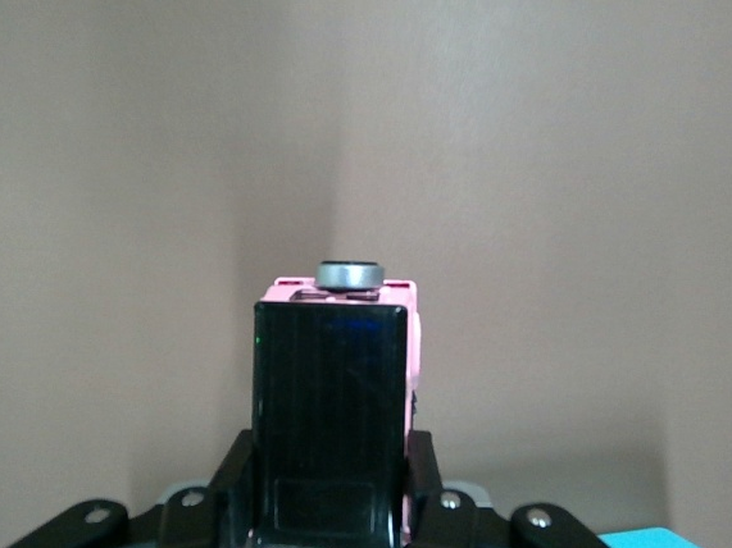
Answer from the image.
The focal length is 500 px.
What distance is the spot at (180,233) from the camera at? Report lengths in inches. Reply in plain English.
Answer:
The camera is 11.8 in from the spot at (180,233).
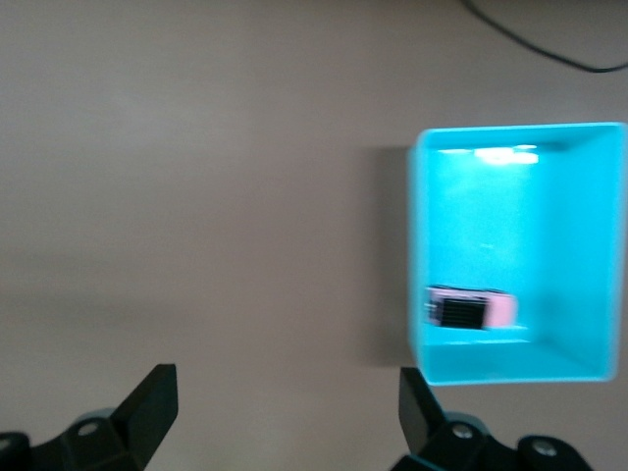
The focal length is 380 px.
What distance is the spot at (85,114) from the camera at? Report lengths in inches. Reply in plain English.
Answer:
The camera is 21.6 in from the spot at (85,114).
